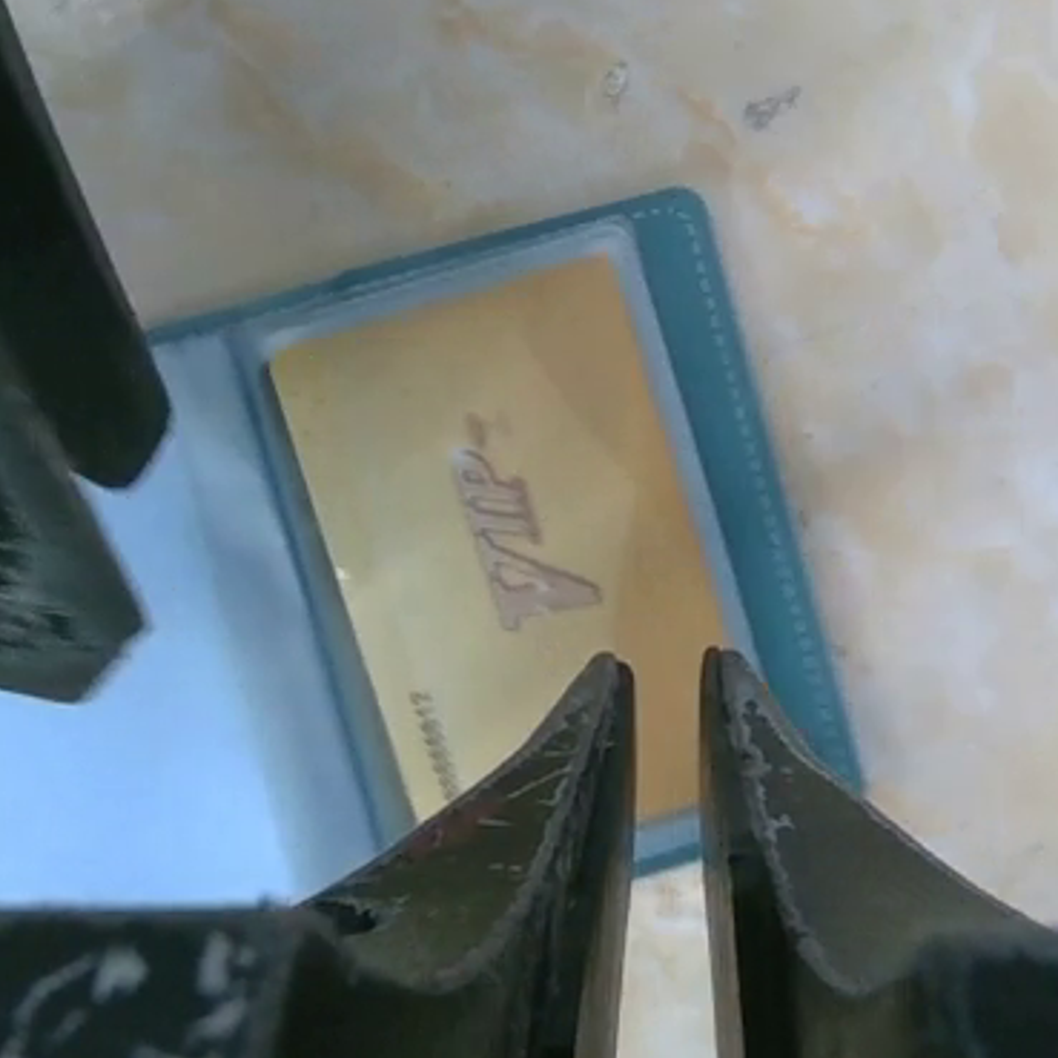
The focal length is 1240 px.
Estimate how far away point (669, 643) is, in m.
0.193
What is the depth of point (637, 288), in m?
0.192
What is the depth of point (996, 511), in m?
0.210
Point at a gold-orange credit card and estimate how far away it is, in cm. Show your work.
Pixel: (474, 425)
Edges: (350, 621), (691, 511)
Size in the image = sqrt((691 - 350)^2 + (621 - 511)^2) = 358 px
Actual size ≈ 5.5 cm
Distance = focal length * actual size / size in the image = 1240 * 5.5 / 358 = 19.1 cm
